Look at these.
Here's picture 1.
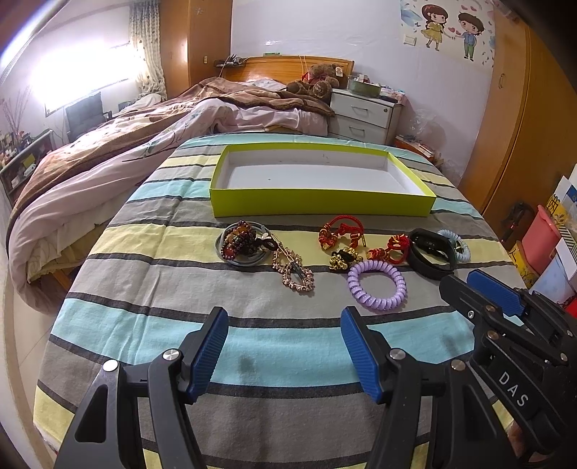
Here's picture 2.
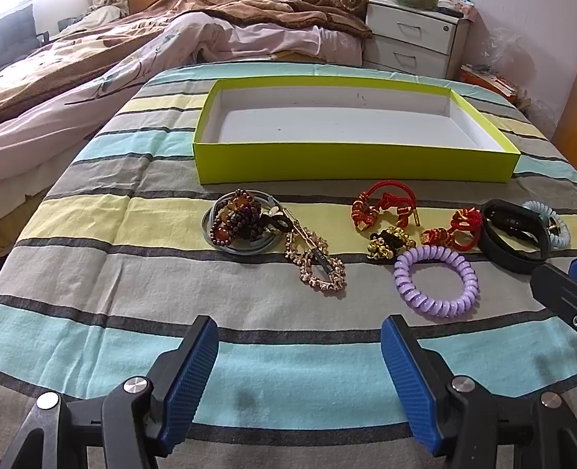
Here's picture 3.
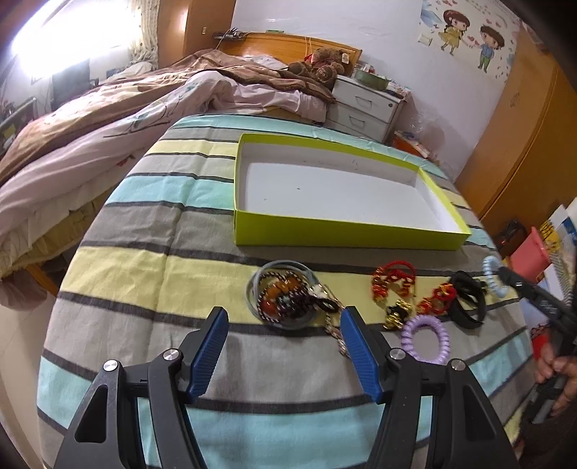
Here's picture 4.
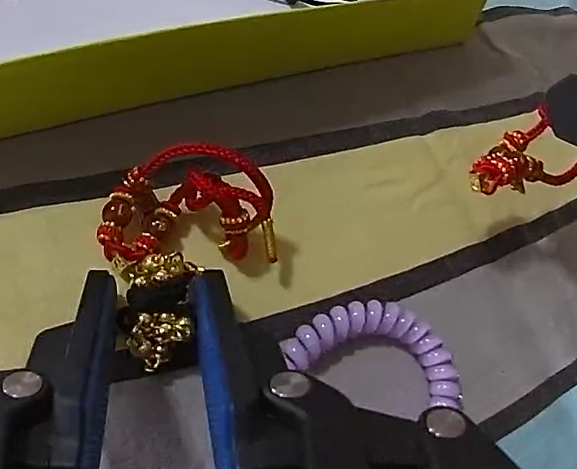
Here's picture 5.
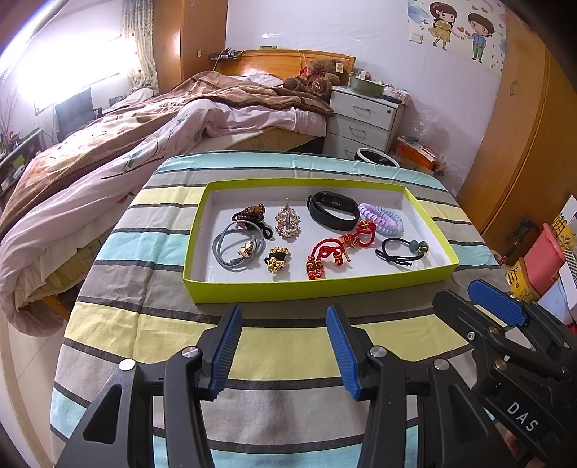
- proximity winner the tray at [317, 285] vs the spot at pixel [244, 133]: The tray at [317, 285]
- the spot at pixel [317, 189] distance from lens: 279 mm
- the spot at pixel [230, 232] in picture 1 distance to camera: 204 mm
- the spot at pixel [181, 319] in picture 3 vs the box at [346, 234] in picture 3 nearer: The spot at pixel [181, 319] in picture 3
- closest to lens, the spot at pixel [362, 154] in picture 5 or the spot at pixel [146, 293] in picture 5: The spot at pixel [146, 293] in picture 5
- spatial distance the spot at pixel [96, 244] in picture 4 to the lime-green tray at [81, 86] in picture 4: 44 mm
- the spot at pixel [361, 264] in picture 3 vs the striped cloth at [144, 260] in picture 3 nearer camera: The striped cloth at [144, 260] in picture 3
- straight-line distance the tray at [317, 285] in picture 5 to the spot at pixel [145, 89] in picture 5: 2781 mm
